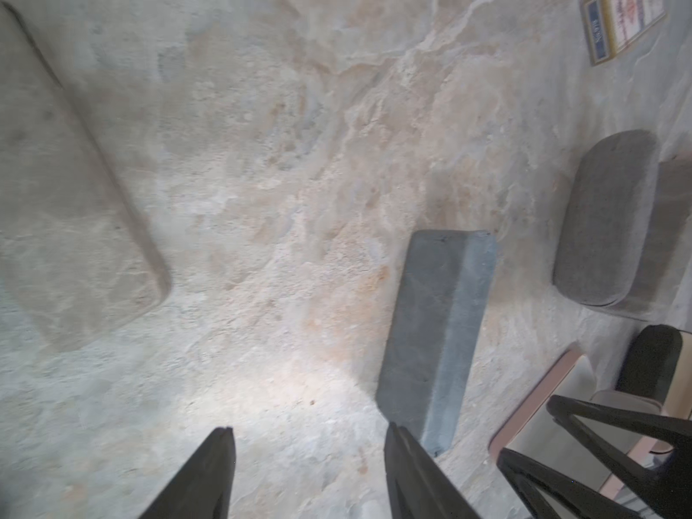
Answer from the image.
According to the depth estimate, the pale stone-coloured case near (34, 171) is 12.9 centimetres from the camera.
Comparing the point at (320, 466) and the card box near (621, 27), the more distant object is the card box near (621, 27).
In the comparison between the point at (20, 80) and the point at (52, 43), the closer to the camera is the point at (20, 80).
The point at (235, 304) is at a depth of 20.9 centimetres.
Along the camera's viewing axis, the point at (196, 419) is 20.6 centimetres out.
